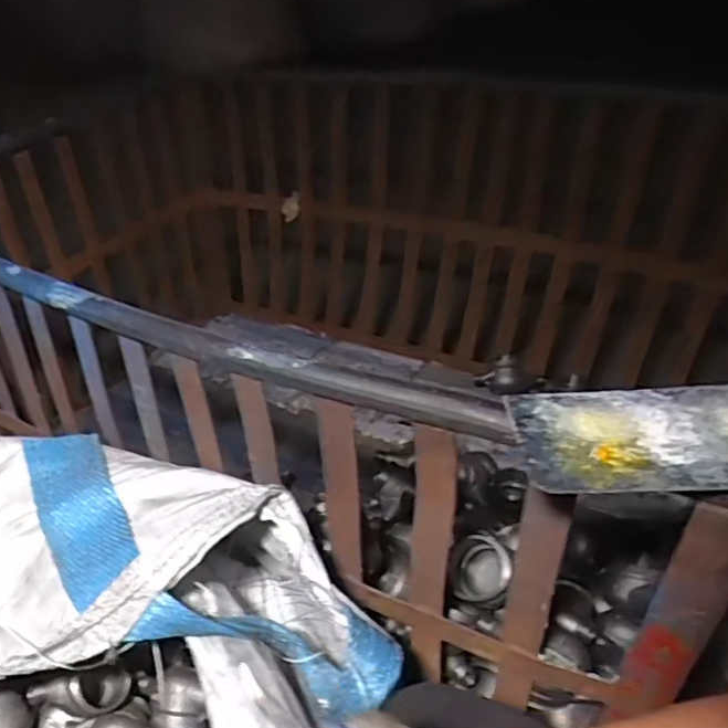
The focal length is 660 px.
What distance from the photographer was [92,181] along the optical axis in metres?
1.602

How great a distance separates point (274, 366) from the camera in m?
0.637

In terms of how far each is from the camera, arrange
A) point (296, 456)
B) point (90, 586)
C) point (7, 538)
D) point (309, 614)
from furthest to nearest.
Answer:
point (296, 456), point (309, 614), point (7, 538), point (90, 586)

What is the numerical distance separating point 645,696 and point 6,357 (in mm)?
965

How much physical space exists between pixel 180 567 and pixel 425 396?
30.3cm

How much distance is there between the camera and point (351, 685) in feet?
2.053

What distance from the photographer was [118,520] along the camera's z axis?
74.0cm

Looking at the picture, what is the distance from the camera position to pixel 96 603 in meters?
0.647

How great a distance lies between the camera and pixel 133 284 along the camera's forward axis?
178.8 centimetres

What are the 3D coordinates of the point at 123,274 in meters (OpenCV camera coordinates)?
(-0.645, -0.232, 1.755)

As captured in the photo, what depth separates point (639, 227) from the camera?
4.604ft

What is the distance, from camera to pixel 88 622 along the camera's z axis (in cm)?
64.4

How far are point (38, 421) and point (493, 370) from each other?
1.054 meters

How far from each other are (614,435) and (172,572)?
427 millimetres

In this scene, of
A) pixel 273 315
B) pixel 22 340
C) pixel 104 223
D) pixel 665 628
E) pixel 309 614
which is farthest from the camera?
pixel 273 315

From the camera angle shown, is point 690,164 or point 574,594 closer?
point 574,594

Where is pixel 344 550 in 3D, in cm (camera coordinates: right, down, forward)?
(-2.5, 22.2, 76.4)

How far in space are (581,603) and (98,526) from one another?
662 mm

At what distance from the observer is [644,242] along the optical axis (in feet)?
4.643

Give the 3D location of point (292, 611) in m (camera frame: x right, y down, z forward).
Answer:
(-0.100, 0.343, 0.871)

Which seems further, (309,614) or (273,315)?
(273,315)

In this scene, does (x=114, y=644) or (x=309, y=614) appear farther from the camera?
(x=309, y=614)

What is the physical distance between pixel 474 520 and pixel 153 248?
115.6 cm
